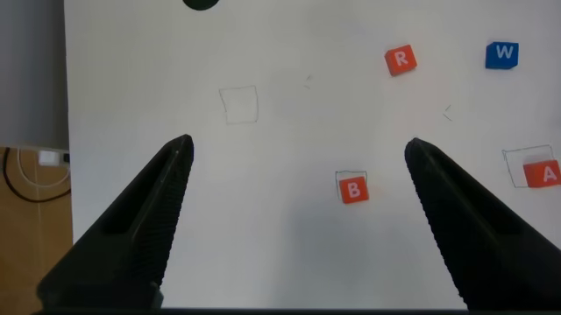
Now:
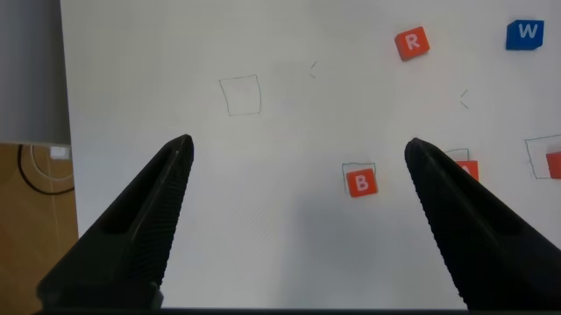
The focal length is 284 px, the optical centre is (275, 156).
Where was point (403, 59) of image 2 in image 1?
[392, 75]
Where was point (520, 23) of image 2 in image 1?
[497, 44]
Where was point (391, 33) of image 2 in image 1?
[381, 50]
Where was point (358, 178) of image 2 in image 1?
[350, 185]
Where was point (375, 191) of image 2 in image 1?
[367, 197]
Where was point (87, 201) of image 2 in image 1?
[83, 206]
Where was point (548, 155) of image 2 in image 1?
[525, 165]
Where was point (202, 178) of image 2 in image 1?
[199, 184]
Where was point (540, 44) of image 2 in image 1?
[515, 63]
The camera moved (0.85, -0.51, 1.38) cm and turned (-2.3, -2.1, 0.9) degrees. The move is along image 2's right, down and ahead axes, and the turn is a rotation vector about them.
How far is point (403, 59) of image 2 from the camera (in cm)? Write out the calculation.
Match in image 1: (392, 75)
Lens distortion: small
With the camera's turn undone = (392, 75) rotated by (2.3, 2.1, -0.9) degrees = (405, 59)
Parallax in x = 405 − 403 = 2 px, too small to triangulate
Depth ≈ 34.1 cm
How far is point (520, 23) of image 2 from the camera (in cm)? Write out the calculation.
Match in image 1: (497, 44)
Lens distortion: small
With the camera's turn undone = (497, 44) rotated by (2.3, 2.1, -0.9) degrees = (516, 23)
Parallax in x = 516 − 520 = -4 px, too small to triangulate
Depth ≈ 31.8 cm
